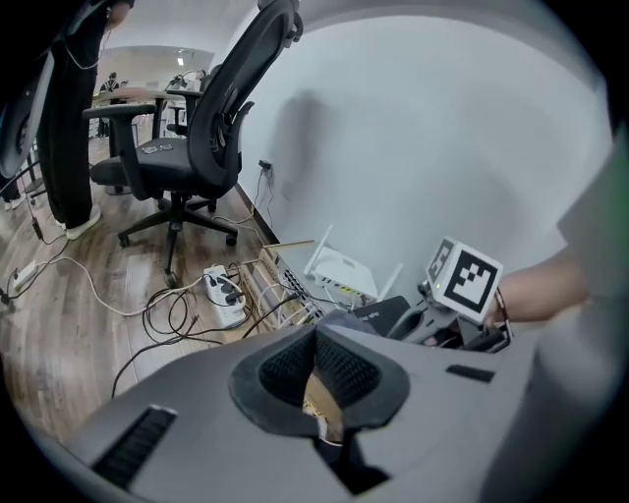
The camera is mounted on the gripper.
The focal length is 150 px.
The black office chair at pixel column 193, row 146 is how far from the surface at column 284, row 139? Use a full sentence. Answer: The segment joining the surface at column 284, row 139 and the black office chair at pixel column 193, row 146 has a length of 52.4 cm.
The surface at column 223, row 190 is how far from the surface at column 226, row 138? Use a full sentence. Answer: The segment joining the surface at column 226, row 138 and the surface at column 223, row 190 has a length of 20.2 cm.
The surface at column 209, row 293 is how far from the surface at column 194, row 264? Use a full sentence. Answer: The segment joining the surface at column 194, row 264 and the surface at column 209, row 293 has a length of 30.0 cm.
The surface at column 400, row 328 is how far from the surface at column 391, row 358? Use a full sentence. Answer: The segment joining the surface at column 391, row 358 and the surface at column 400, row 328 has a length of 18.1 cm.
